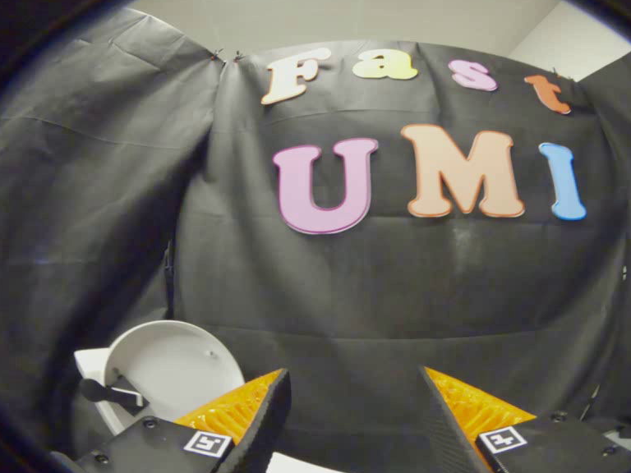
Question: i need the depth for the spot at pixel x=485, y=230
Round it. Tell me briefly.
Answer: That's 59 centimeters.

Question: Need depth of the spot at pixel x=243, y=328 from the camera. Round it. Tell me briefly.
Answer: About 69 centimeters.

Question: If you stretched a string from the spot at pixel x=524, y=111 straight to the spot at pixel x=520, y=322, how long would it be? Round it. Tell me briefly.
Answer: They're about 80 centimeters apart.

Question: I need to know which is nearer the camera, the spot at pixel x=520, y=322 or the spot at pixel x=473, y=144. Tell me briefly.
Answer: It looks like the spot at pixel x=520, y=322 is nearer.

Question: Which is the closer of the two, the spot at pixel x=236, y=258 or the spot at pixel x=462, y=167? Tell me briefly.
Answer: The spot at pixel x=462, y=167 is closest.

